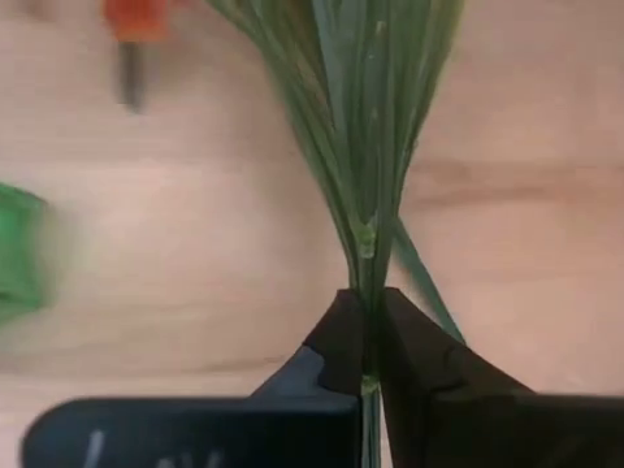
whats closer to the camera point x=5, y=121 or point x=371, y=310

Should be point x=371, y=310.

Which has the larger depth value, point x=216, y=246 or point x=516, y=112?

It would be point x=516, y=112.

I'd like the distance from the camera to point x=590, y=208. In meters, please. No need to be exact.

0.17 metres, roughly.

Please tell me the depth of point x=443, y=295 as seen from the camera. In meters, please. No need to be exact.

0.16 metres.

